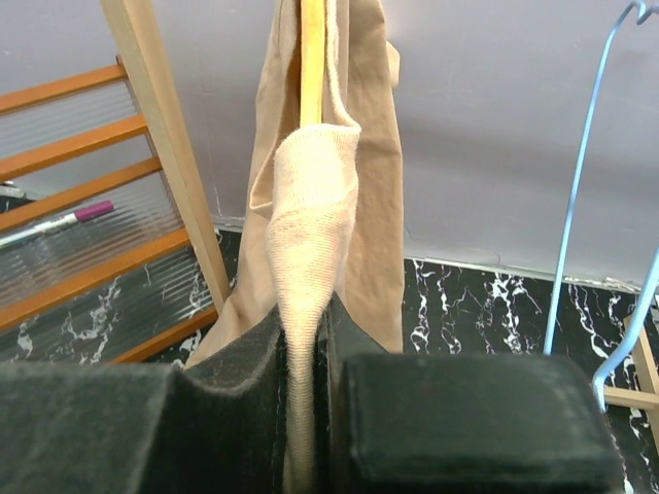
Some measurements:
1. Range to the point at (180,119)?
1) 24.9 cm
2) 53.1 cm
1) 24.9 cm
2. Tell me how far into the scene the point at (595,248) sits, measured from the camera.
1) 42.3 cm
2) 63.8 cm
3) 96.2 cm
2) 63.8 cm
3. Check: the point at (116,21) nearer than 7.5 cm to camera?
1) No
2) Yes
1) No
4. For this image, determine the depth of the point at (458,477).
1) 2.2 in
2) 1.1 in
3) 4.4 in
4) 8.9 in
2) 1.1 in
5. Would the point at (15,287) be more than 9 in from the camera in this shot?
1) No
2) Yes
2) Yes
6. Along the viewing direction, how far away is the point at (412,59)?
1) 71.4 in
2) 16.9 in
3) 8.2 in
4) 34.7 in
2) 16.9 in
